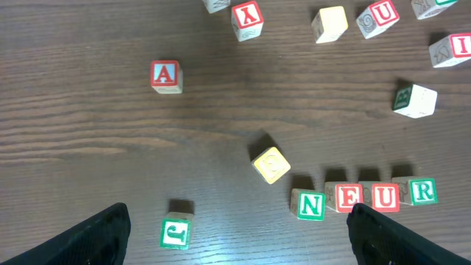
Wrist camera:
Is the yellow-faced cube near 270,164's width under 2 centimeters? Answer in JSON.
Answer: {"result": false}
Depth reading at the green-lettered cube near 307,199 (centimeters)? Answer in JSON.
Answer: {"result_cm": 25.9}
